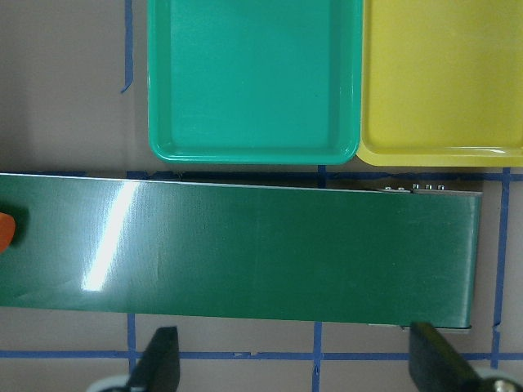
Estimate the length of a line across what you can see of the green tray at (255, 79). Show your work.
True size: about 24.8 cm
Opposite edges: (149, 82), (360, 82)
Apparent size = 360 - 149 = 211 px
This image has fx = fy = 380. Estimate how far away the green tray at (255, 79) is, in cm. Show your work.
Depth = focal length * true size / apparent size = 380 * 24.8 / 211 = 44.7 cm
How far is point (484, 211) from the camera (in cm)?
48.6
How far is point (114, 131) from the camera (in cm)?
47.8
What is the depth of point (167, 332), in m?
0.139
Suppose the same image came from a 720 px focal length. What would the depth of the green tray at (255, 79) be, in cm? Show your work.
Depth = focal length * true size / apparent size = 720 * 24.8 / 211 = 84.6 cm
